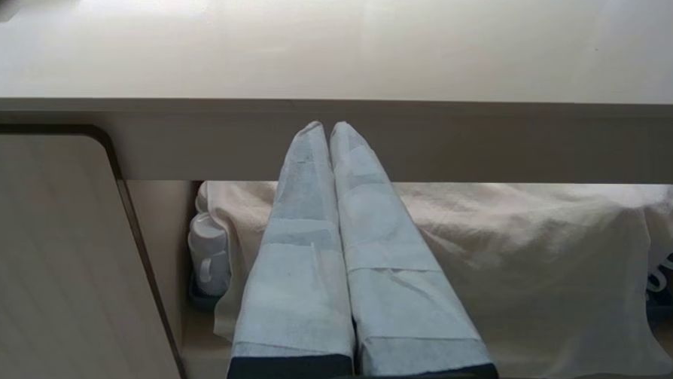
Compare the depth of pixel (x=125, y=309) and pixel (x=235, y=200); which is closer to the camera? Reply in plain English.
Pixel (x=125, y=309) is nearer.
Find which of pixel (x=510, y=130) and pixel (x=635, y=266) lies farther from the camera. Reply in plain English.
Pixel (x=635, y=266) is deeper.
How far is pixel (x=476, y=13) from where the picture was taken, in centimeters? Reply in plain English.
Close to 55.1 centimetres.
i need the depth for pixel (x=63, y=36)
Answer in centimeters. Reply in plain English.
Approximately 46.4 centimetres.
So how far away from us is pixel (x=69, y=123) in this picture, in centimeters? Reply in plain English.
Close to 41.5 centimetres.
